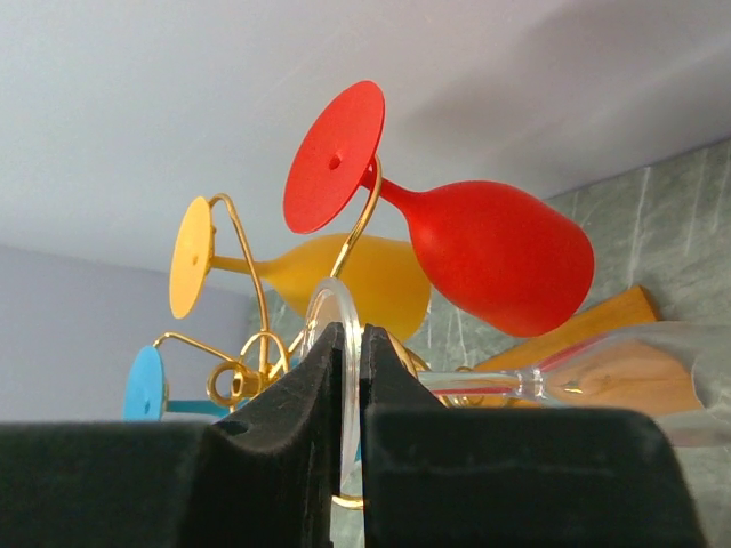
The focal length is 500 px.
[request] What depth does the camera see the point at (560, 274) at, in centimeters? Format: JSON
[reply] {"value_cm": 27.2}
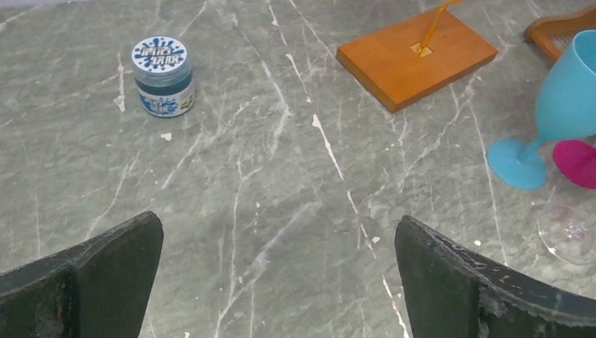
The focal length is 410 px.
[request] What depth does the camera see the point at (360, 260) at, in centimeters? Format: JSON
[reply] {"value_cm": 40.9}
